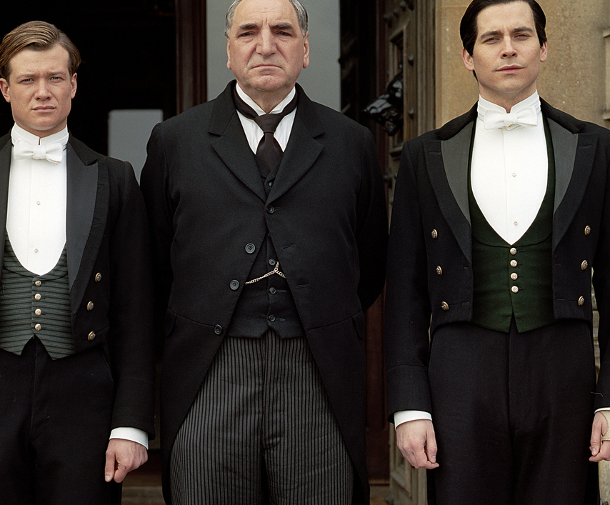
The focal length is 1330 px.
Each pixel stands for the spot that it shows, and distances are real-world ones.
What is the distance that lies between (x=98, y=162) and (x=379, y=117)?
2647 mm

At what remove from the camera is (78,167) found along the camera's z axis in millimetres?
3578

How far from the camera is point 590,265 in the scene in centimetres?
359

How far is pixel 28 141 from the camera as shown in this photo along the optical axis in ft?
11.6

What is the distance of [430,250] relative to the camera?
11.9 feet

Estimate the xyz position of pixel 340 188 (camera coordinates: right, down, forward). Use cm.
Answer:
(9, -17, 366)

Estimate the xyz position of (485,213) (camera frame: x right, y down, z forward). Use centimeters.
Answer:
(48, -10, 360)

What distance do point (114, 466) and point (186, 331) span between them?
1.32 ft

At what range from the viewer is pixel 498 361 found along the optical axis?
354 centimetres

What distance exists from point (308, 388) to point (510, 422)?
1.75 ft

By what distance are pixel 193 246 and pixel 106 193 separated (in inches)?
10.9

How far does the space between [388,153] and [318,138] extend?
3.00 meters

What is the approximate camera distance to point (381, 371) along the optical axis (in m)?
7.32

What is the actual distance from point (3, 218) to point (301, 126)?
33.3 inches

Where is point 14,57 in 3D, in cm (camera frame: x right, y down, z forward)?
(-77, -52, 348)

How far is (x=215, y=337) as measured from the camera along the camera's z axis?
3.51 meters

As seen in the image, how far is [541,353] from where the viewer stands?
3535 mm

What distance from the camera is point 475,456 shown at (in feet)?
11.6
